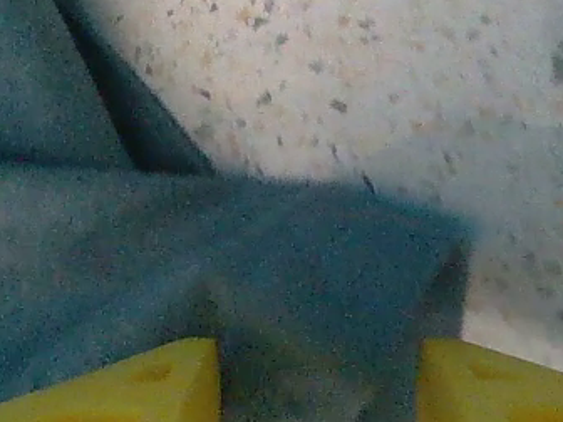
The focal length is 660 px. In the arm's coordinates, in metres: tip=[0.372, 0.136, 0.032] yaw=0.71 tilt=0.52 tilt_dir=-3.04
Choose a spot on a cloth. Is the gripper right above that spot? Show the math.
Cloth: pixel (305, 387)
Where the gripper would land: (317, 370)
Gap right in the image ≈ -0.001 m
Gap up in the image ≈ -0.002 m
Image right, in the arm's axes = (cos(yaw), sin(yaw)) = (cos(0.71), sin(0.71)) = (0.758, 0.652)
Image up, in the arm's axes = (-sin(yaw), cos(yaw)) = (-0.652, 0.758)
Move = gap right · image right + gap up · image up = -0.001 · (0.758, 0.652) + (-0.002) · (-0.652, 0.758) = (0.001, -0.002) m
Target = tip + move = (0.372, 0.136) + (0.001, -0.002) = (0.373, 0.134) m
Length of the move = √(0.001² + (-0.002)²) = 0.002 m
Lined up (within 0.02 m)? 0.002 < 0.02, so yes
